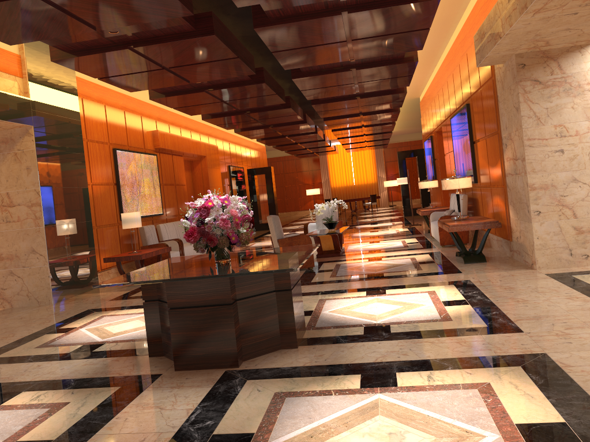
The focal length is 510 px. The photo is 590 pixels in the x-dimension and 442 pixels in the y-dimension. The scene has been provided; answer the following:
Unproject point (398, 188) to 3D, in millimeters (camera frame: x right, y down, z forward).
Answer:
(6260, -1987, 30760)

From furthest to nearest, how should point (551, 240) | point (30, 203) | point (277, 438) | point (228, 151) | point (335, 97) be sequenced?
1. point (228, 151)
2. point (335, 97)
3. point (30, 203)
4. point (551, 240)
5. point (277, 438)

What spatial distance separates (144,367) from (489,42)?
523 centimetres

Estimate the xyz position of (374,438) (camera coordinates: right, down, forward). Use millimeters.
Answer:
(403, 1100, 2636)

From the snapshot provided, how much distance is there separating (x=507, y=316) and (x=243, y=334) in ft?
7.64

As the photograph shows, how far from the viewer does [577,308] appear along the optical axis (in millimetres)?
4569

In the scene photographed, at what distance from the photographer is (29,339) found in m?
5.69

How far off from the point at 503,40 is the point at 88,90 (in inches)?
288

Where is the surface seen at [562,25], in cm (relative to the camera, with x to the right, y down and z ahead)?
(279, -204, 527)

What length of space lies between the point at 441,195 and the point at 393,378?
11842 millimetres

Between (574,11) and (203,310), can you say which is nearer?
(203,310)

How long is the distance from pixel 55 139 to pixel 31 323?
3.14m

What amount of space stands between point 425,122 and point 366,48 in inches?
378

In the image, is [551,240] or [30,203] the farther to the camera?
[30,203]

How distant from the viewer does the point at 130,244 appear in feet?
34.6

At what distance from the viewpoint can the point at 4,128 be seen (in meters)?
7.69

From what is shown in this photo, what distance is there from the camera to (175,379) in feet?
12.6

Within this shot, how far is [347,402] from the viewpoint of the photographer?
10.2 feet

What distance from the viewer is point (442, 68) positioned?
12.0 meters

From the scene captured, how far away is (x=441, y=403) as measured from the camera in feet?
9.68

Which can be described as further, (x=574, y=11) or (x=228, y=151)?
(x=228, y=151)

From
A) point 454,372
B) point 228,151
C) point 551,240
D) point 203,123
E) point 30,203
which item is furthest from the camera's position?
point 228,151

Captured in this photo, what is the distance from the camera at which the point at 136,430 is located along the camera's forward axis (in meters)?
3.04
